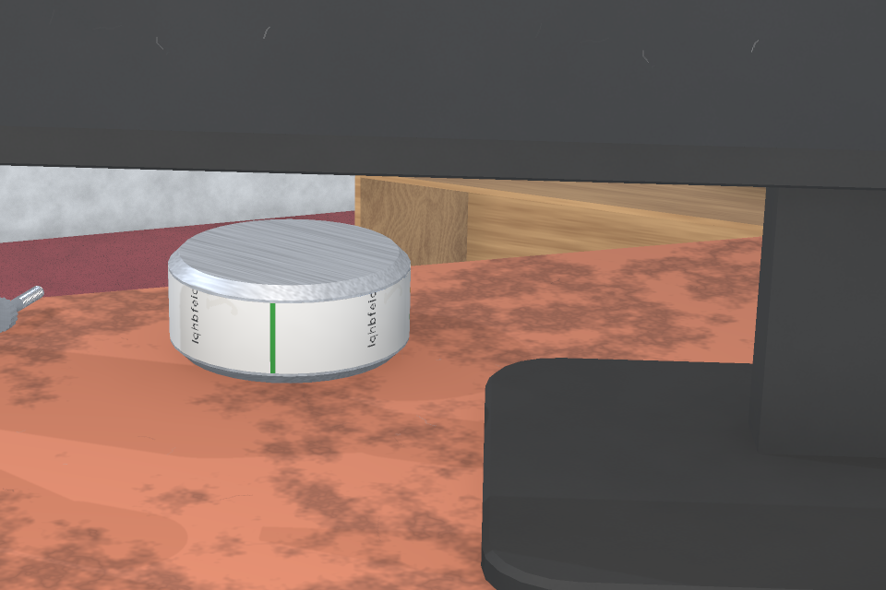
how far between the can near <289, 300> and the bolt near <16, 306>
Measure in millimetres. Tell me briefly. Somewhere around 120 millimetres.
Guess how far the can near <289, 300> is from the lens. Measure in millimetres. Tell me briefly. Maybe 658 millimetres.
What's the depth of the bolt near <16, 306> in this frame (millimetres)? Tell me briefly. 719 millimetres or so.
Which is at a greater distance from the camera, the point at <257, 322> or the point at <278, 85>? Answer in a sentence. It's the point at <257, 322>.
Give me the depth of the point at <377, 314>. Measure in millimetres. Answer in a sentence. It's 674 millimetres away.
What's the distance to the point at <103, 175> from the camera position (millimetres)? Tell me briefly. About 3901 millimetres.
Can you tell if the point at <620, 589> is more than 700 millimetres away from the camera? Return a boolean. False
